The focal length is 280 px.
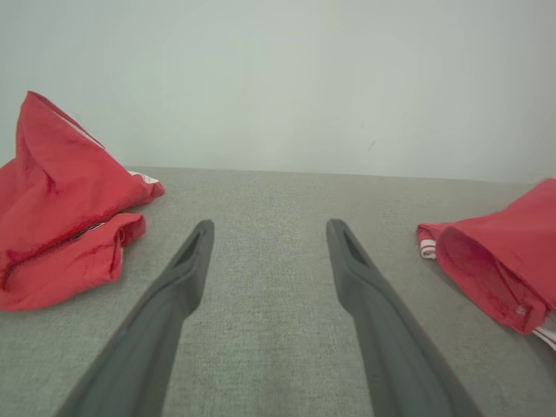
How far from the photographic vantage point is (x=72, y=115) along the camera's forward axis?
0.52m

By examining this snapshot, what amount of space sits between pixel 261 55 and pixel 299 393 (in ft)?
1.71

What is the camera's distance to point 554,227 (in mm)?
239

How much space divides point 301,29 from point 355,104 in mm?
168

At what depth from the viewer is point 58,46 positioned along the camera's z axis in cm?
46.9

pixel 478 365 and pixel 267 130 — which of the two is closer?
pixel 478 365

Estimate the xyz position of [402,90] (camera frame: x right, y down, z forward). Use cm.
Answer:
(24.3, -23.1, 55.6)

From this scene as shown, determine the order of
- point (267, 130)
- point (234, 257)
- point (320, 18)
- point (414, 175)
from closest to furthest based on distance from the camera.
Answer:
point (234, 257)
point (320, 18)
point (267, 130)
point (414, 175)

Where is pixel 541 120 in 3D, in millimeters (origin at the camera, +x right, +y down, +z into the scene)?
(571, -191, 605)

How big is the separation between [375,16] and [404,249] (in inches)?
17.19

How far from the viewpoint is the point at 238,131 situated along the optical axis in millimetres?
567

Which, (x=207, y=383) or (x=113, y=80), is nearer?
(x=207, y=383)

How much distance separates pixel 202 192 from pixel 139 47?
0.33 metres

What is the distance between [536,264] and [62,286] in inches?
13.69

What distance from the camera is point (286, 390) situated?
0.16 metres

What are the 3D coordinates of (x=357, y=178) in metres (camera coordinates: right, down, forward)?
(0.119, -0.046, 0.427)

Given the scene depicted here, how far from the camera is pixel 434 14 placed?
0.50 m

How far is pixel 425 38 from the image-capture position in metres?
0.52

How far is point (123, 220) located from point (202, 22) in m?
0.42

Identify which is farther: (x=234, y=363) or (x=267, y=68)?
(x=267, y=68)

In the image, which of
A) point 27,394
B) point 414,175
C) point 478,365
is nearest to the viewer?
point 27,394

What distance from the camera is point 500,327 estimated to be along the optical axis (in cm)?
20.7

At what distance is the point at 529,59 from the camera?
54.5 centimetres
